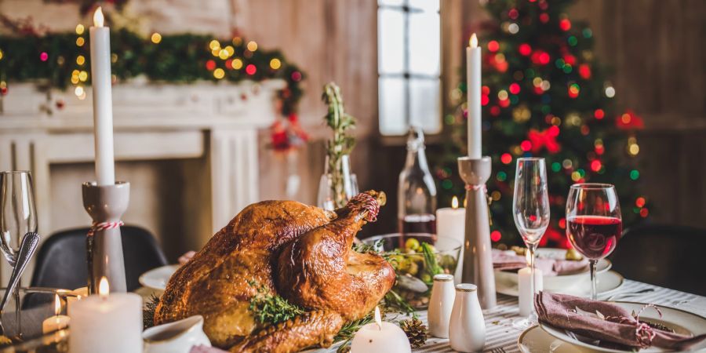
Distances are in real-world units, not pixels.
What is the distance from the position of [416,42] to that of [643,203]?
1937 mm

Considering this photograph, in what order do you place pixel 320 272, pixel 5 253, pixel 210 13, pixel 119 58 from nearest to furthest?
pixel 320 272 < pixel 5 253 < pixel 119 58 < pixel 210 13

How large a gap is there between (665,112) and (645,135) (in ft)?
0.63

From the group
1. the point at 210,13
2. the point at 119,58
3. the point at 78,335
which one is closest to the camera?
the point at 78,335

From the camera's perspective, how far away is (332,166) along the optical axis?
1396 millimetres

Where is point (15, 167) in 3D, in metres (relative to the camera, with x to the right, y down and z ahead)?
(-1.62, -0.04, 3.01)

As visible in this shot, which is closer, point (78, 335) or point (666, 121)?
point (78, 335)

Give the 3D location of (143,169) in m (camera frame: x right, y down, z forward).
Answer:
(-1.21, -0.04, 3.62)

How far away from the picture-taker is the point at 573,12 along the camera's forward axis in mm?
4398

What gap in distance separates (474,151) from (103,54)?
0.69 m

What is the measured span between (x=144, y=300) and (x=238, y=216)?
40 centimetres

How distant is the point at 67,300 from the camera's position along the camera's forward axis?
0.88 meters

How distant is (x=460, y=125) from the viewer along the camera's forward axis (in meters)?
3.68

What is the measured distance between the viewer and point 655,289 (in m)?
1.32

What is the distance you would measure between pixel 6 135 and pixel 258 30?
1.51 metres

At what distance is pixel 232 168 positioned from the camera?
11.5 feet

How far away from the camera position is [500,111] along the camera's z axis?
11.4 feet

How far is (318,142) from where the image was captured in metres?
4.02

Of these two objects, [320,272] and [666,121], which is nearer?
[320,272]

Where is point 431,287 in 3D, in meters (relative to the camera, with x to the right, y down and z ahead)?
(0.15, 0.21, 1.16)

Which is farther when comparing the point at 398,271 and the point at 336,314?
the point at 398,271

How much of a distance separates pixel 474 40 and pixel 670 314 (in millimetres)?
593

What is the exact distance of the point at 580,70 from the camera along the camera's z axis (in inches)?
134
